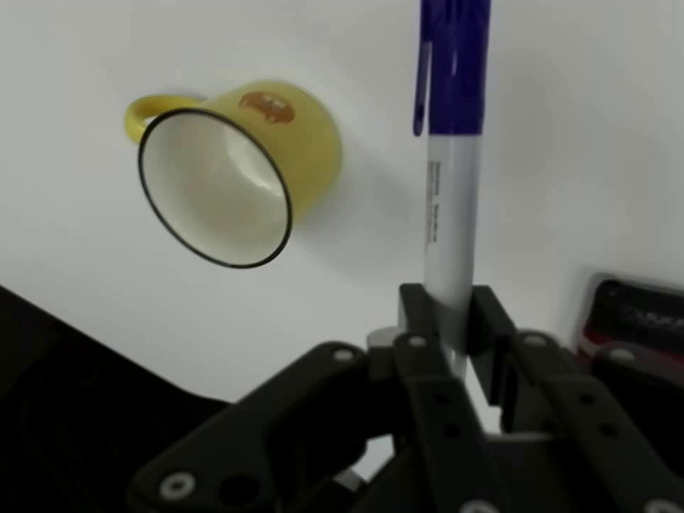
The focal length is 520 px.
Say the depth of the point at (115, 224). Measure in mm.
about 475 mm

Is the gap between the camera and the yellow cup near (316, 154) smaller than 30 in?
yes

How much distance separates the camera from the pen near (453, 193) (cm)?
about 14.7 cm

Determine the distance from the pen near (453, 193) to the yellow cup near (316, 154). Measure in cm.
about 17.3 cm

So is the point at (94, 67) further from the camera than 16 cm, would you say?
yes

